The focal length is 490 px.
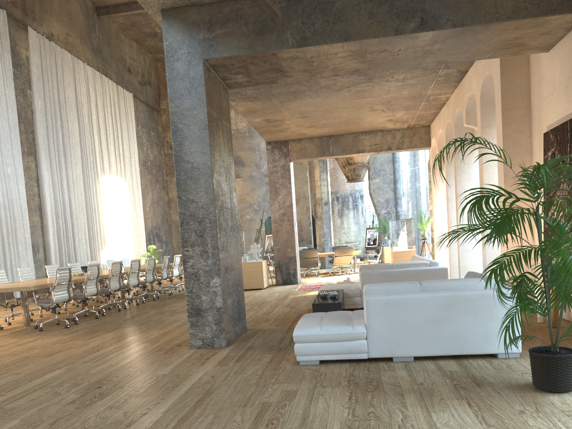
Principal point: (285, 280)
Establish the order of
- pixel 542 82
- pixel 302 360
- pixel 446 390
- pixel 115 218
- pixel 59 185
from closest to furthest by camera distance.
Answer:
pixel 446 390, pixel 302 360, pixel 542 82, pixel 59 185, pixel 115 218

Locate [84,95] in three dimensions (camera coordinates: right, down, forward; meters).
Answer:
(-7.81, -7.20, 19.03)

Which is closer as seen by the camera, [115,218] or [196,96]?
[196,96]

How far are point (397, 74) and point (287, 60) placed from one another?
3.36 meters

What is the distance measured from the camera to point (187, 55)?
5.49 meters

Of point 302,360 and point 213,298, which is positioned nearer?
point 302,360

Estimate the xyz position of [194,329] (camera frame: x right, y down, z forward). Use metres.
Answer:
(-1.08, 0.58, 5.77)

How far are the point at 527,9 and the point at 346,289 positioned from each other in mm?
4320

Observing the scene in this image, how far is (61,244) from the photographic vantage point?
665 inches

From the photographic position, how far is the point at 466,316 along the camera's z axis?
4.41 metres

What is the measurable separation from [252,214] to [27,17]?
45.0 ft

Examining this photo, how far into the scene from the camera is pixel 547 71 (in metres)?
6.06

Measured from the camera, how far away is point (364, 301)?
184 inches

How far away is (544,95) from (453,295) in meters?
3.53

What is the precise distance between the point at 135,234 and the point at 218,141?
1801 centimetres

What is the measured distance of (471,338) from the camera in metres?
4.42

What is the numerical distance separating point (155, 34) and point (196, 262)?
2214 cm

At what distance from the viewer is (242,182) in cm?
2684

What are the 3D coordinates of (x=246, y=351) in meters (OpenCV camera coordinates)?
(-0.44, 0.78, 5.43)

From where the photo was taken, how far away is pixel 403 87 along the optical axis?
9038 mm

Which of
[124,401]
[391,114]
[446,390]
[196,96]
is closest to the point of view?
[446,390]

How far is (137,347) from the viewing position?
6.12 meters
